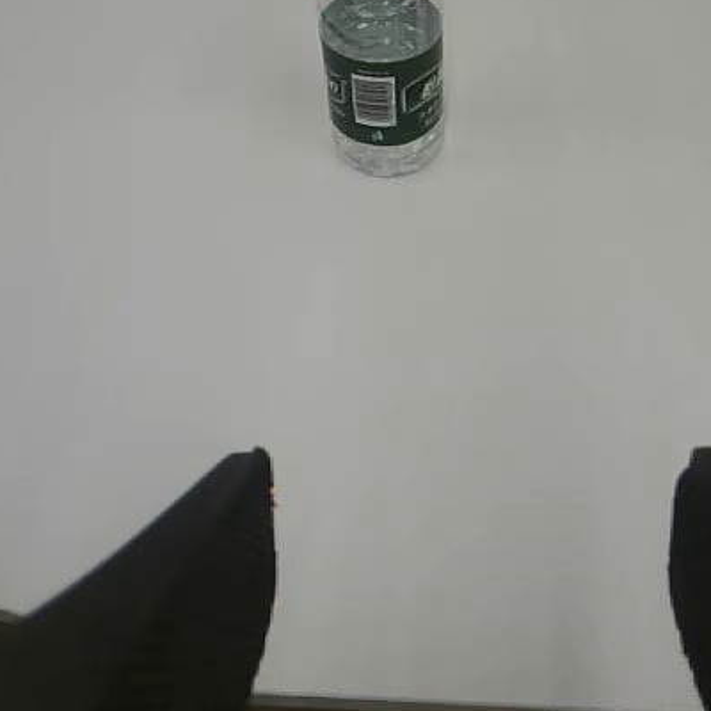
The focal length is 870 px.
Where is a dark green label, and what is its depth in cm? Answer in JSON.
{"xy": [384, 102], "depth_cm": 43.2}
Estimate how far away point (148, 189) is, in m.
0.456
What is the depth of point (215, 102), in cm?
50.3
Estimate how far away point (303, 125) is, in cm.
49.6
